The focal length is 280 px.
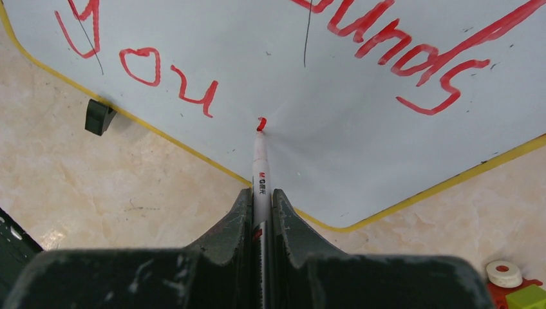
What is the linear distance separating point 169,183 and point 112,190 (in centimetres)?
5.1

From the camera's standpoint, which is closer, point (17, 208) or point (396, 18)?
point (396, 18)

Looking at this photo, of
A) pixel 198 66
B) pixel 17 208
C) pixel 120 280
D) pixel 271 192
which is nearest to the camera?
pixel 120 280

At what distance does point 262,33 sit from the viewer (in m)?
0.134

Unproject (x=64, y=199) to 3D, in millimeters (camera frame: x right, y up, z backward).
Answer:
(-190, -39, -251)

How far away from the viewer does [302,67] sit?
0.140 metres

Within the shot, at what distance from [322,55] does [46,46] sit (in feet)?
0.646

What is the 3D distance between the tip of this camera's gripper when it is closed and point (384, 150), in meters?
0.073

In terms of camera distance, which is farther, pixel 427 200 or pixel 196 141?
pixel 427 200

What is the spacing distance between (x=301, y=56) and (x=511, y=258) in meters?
0.336

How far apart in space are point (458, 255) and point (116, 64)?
0.362 m

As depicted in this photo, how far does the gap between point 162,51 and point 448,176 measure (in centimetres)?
18.1

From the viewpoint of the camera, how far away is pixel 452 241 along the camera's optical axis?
0.291 m

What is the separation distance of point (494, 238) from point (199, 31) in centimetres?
34.9

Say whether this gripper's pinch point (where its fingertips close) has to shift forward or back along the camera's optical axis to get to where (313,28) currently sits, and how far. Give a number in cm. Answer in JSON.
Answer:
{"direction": "back", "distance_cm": 2.6}

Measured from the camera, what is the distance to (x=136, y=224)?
0.851ft

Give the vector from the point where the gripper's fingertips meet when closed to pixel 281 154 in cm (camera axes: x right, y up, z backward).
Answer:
(1.0, 2.2, -4.5)

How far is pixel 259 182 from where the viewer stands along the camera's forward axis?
0.446 feet

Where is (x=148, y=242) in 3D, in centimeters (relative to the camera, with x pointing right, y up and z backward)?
(-11.8, -8.1, -26.3)

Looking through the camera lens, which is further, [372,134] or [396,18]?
[372,134]

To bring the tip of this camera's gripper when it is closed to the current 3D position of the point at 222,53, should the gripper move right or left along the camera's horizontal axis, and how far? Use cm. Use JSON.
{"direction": "left", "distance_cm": 2.3}

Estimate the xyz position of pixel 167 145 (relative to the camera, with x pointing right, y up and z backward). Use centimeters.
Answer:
(-9.6, 1.0, -25.3)

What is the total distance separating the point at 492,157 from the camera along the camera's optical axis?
5.49 inches

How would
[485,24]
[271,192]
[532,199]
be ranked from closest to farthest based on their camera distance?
[485,24]
[271,192]
[532,199]

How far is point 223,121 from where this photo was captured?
190 millimetres

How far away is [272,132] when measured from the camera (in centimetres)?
18.1

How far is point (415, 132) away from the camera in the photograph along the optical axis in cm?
14.4
